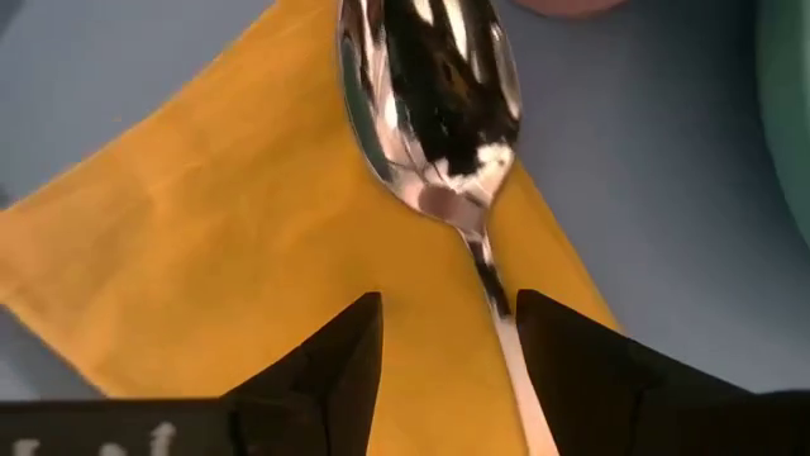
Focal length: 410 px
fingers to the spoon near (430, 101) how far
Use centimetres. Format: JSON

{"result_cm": 5.2}

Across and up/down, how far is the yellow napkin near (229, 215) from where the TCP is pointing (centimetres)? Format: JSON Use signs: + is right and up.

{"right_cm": -5.7, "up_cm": 2.3}

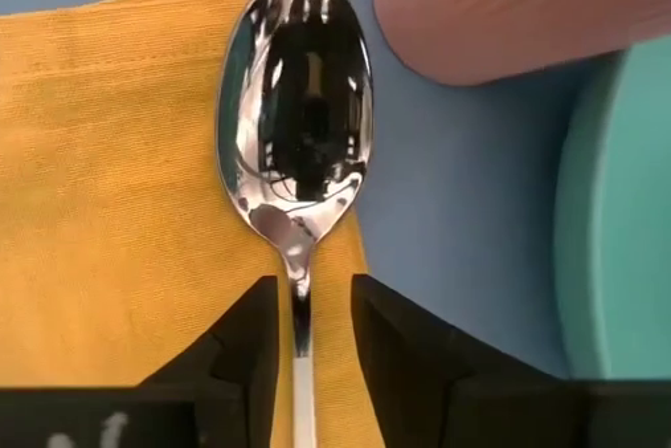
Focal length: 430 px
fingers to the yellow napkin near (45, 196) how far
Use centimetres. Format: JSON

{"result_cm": 7.2}

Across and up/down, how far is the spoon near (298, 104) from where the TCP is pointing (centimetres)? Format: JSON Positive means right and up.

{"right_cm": -0.4, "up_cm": 4.5}

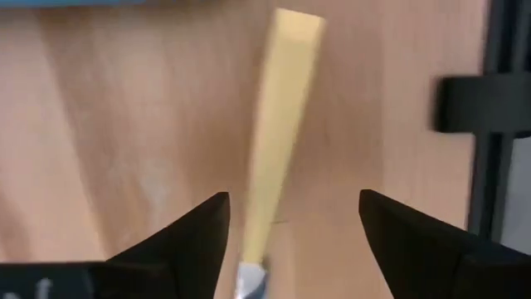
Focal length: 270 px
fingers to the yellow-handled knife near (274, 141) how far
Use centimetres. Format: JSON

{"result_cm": 2.8}

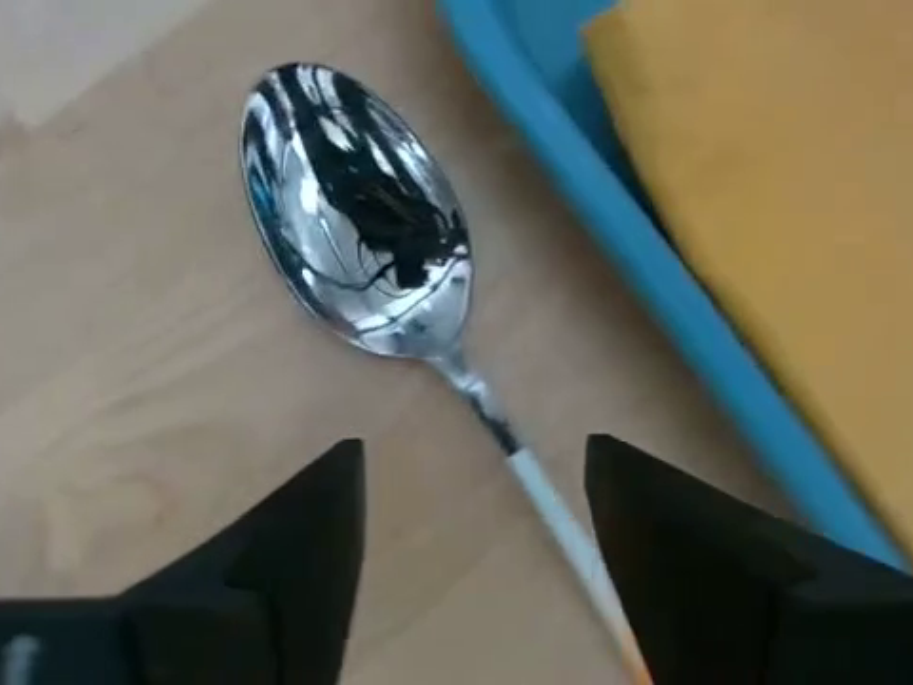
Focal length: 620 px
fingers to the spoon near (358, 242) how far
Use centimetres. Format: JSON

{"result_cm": 5.7}

